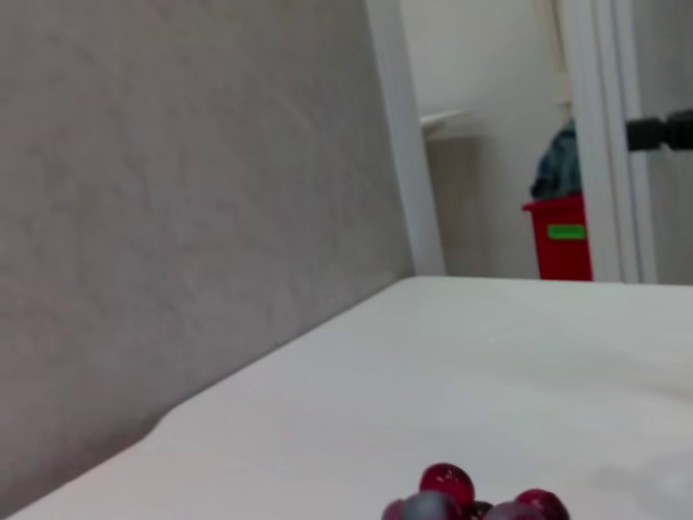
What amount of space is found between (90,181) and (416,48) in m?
2.183

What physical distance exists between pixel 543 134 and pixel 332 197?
1.705 m

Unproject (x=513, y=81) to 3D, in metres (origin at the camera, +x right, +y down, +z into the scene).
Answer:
(0.631, -0.656, 2.402)

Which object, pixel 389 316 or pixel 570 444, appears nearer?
pixel 570 444

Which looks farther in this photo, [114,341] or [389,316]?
[389,316]

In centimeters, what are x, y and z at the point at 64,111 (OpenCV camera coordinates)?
(-25.8, -14.3, 62.6)

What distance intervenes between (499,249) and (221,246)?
2.047 metres

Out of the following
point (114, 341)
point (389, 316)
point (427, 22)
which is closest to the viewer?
point (114, 341)

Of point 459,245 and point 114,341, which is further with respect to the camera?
point 459,245

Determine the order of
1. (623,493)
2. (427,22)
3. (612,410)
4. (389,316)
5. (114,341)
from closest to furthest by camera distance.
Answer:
(623,493)
(612,410)
(114,341)
(389,316)
(427,22)

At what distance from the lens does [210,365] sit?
2.482ft

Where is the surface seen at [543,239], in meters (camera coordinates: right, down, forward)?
(0.657, -0.074, 2.136)

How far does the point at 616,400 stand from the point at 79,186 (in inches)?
20.49

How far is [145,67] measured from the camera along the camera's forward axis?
0.688 metres

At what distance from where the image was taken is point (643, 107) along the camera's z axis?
1.261 metres

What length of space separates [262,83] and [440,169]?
1991mm

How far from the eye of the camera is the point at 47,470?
621 millimetres

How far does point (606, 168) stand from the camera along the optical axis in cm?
134.1

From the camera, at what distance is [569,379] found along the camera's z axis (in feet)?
1.955

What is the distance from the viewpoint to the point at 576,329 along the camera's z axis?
2.281 feet

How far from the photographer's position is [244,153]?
2.577ft

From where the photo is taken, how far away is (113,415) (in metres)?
0.669

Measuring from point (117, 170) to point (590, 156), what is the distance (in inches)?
40.12
